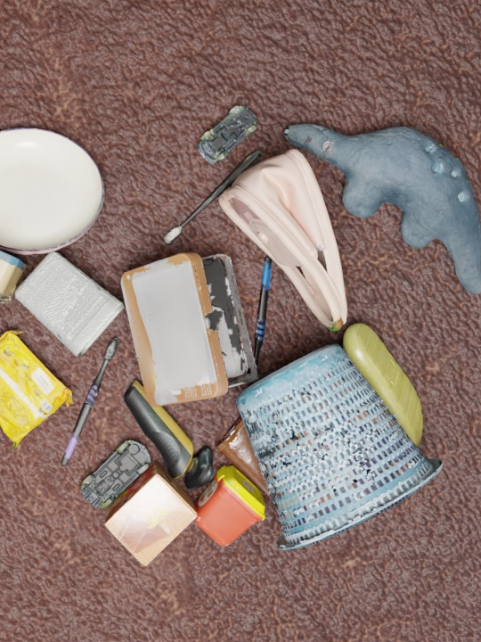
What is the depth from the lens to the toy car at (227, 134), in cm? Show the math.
Edges: (202, 156), (251, 111)
Real size parallel to the image plane ≈ 9.1 cm
Size in pixels = √((251 − 202)² + (156 − 111)²) = 67 px
Focal length ≈ 820 px
Depth = focal length × real size ÷ size in pixels = 820 × 9.1 ÷ 67 = 111.4 cm
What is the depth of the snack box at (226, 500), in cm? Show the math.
Edges: (252, 482), (206, 533)
Real size parallel to the image plane ≈ 9.2 cm
Size in pixels = √((252 − 206)² + (533 − 482)²) = 69 px
Depth = focal length × real size ÷ size in pixels = 820 × 9.2 ÷ 69 = 109.3 cm
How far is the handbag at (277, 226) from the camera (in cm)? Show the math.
Edges: (228, 188), (346, 322)
Real size parallel to the image plane ≈ 22.7 cm
Size in pixels = √((346 − 228)² + (322 − 188)²) = 179 px
Depth = focal length × real size ÷ size in pixels = 820 × 22.7 ÷ 179 = 104.0 cm
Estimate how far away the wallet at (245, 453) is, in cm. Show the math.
Edges: (238, 420), (272, 498)
Real size parallel to the image plane ≈ 11.6 cm
Size in pixels = √((272 − 238)² + (498 − 420)²) = 85 px
Depth = focal length × real size ÷ size in pixels = 820 × 11.6 ÷ 85 = 111.9 cm
